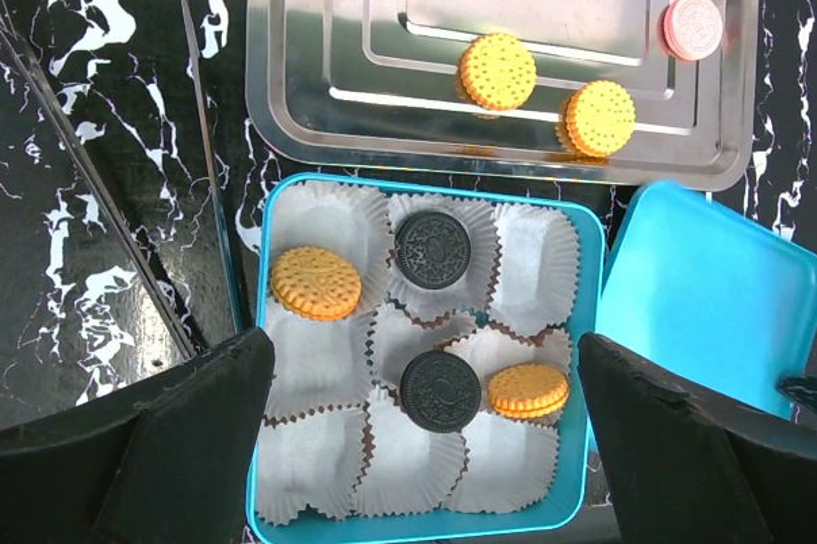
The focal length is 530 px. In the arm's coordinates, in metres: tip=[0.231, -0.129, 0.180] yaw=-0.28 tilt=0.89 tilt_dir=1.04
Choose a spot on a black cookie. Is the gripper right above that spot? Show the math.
Black cookie: pixel (440, 387)
Spot straight below the gripper: (354, 309)
Offset right in the image ≈ 0.048 m
Offset up in the image ≈ -0.043 m
Image right, in the arm's axes = (cos(yaw), sin(yaw)) = (cos(-0.28), sin(-0.28)) = (0.961, -0.276)
Image up, in the arm's axes = (-sin(yaw), cos(yaw)) = (0.276, 0.961)
Move = offset right × image right + offset up × image up = 0.048 × (0.961, -0.276) + (-0.043) × (0.276, 0.961) = (0.034, -0.055) m
Target = tip + move = (0.231, -0.129) + (0.034, -0.055) = (0.265, -0.184) m
Length of the move = √(0.034² + (-0.055)²) = 0.065 m
Lined up (within 0.02 m)? 0.065 ≥ 0.02, so no
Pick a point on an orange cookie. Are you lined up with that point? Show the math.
Orange cookie: pixel (317, 286)
Spot straight below the gripper: (354, 309)
Offset right in the image ≈ -0.019 m
Offset up in the image ≈ 0.013 m
Image right, in the arm's axes = (cos(yaw), sin(yaw)) = (cos(-0.28), sin(-0.28)) = (0.961, -0.276)
Image up, in the arm's axes = (-sin(yaw), cos(yaw)) = (0.276, 0.961)
Move = offset right × image right + offset up × image up = -0.019 × (0.961, -0.276) + 0.013 × (0.276, 0.961) = (-0.015, 0.018) m
Target = tip + move = (0.231, -0.129) + (-0.015, 0.018) = (0.216, -0.111) m
Length of the move = √((-0.015)² + 0.018²) = 0.023 m
Lined up (within 0.02 m)? 0.023 ≥ 0.02, so no
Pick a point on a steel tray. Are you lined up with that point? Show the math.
Steel tray: pixel (359, 35)
Spot straight below the gripper: (354, 309)
Offset right in the image ≈ 0.005 m
Offset up in the image ≈ 0.159 m
Image right, in the arm's axes = (cos(yaw), sin(yaw)) = (cos(-0.28), sin(-0.28)) = (0.961, -0.276)
Image up, in the arm's axes = (-sin(yaw), cos(yaw)) = (0.276, 0.961)
Move = offset right × image right + offset up × image up = 0.005 × (0.961, -0.276) + 0.159 × (0.276, 0.961) = (0.049, 0.151) m
Target = tip + move = (0.231, -0.129) + (0.049, 0.151) = (0.280, 0.022) m
Length of the move = √(0.049² + 0.151²) = 0.159 m
Lined up (within 0.02 m)? 0.159 ≥ 0.02, so no
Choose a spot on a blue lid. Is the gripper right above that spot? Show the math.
Blue lid: pixel (708, 294)
Spot straight below the gripper: (354, 309)
Offset right in the image ≈ 0.266 m
Offset up in the image ≈ 0.007 m
Image right, in the arm's axes = (cos(yaw), sin(yaw)) = (cos(-0.28), sin(-0.28)) = (0.961, -0.276)
Image up, in the arm's axes = (-sin(yaw), cos(yaw)) = (0.276, 0.961)
Move = offset right × image right + offset up × image up = 0.266 × (0.961, -0.276) + 0.007 × (0.276, 0.961) = (0.258, -0.067) m
Target = tip + move = (0.231, -0.129) + (0.258, -0.067) = (0.489, -0.196) m
Length of the move = √(0.258² + (-0.067)²) = 0.267 m
Lined up (within 0.02 m)? 0.267 ≥ 0.02, so no
